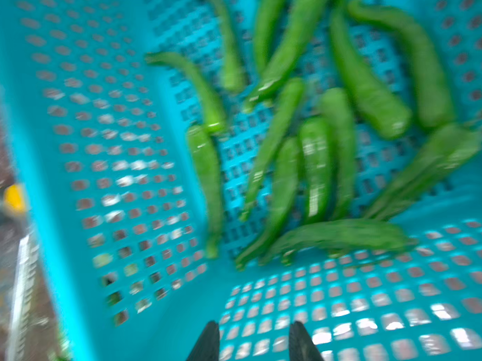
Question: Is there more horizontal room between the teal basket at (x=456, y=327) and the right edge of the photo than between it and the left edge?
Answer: no

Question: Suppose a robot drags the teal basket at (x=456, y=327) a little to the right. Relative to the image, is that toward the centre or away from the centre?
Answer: away from the centre

